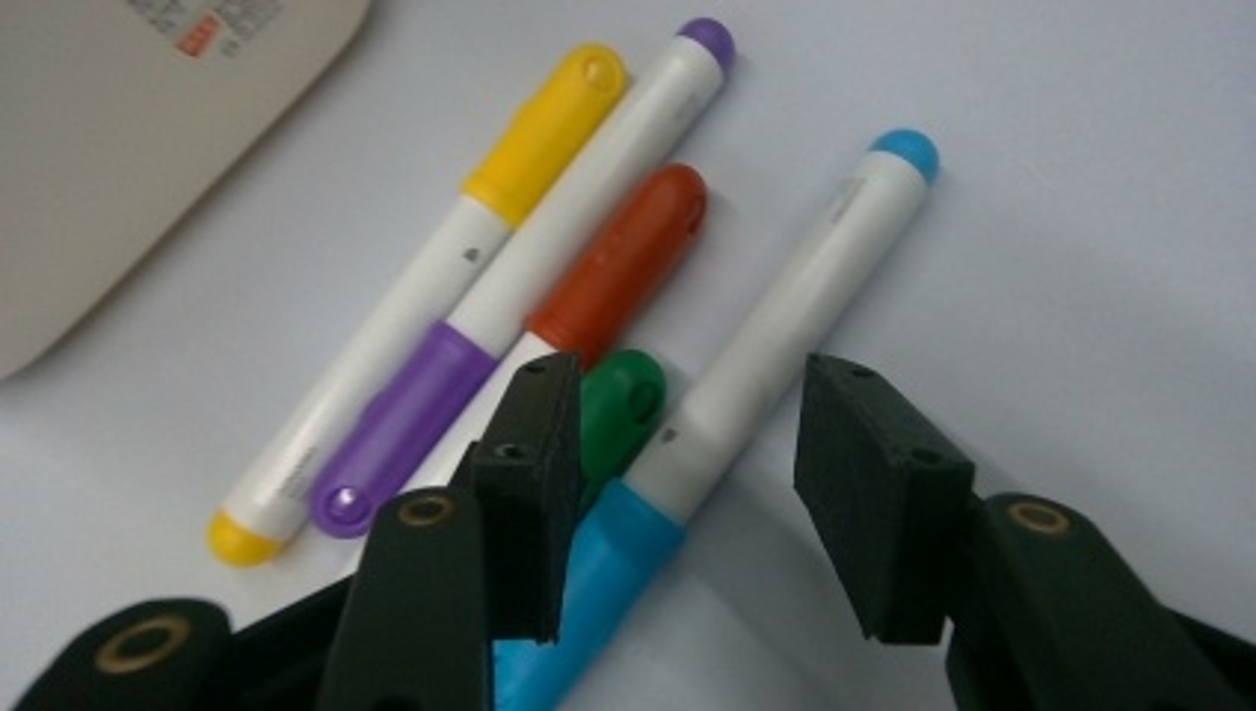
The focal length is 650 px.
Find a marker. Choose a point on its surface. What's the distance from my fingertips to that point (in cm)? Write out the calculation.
Where the fingertips would meet: pixel (679, 393), depth: about 11.2 cm
Marker: pixel (259, 519), depth: about 12.9 cm
Forward = object depth - fingertip depth = 12.9 - 11.2 = 1.7 cm
Right of the fingertips: about -8.3 cm
Down from the fingertips: about 2.7 cm
Total distance = sqrt(forward^2 + right^2 + down^2) = sqrt(1.7^2 + (-8.3)^2 + 2.7^2) = 8.9 cm
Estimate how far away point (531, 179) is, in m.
0.139
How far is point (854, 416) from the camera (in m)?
0.079
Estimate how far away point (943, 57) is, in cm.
14.3
